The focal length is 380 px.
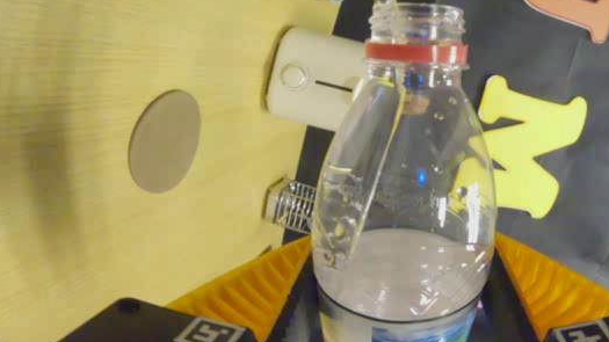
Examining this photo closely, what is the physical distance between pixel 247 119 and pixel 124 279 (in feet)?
0.863

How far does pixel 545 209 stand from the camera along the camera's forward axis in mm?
828

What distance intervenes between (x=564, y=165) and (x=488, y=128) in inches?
9.64

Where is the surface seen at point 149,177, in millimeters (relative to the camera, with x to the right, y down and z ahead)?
(-135, 13, 312)

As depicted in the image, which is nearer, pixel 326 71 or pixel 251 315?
pixel 251 315

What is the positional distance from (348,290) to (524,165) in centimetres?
84.4

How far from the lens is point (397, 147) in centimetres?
10.0

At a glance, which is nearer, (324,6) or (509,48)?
(324,6)

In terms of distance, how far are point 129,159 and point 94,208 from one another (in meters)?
0.054

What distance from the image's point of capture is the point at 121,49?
225 millimetres

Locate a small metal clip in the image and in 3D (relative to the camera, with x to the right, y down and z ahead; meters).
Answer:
(289, 205), at (-0.026, 0.065, 0.620)

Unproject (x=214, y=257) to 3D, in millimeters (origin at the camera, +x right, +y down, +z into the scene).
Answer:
(-128, 140, 505)

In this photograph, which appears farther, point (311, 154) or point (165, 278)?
point (311, 154)

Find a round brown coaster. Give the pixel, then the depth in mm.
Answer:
(165, 140), 314 mm

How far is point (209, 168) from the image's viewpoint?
416mm

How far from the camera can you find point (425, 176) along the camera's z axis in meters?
0.099

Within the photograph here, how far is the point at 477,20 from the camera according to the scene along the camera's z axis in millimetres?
688

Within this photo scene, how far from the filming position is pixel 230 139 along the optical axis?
17.22 inches

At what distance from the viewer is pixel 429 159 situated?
0.099m

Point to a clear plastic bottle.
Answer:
(406, 171)
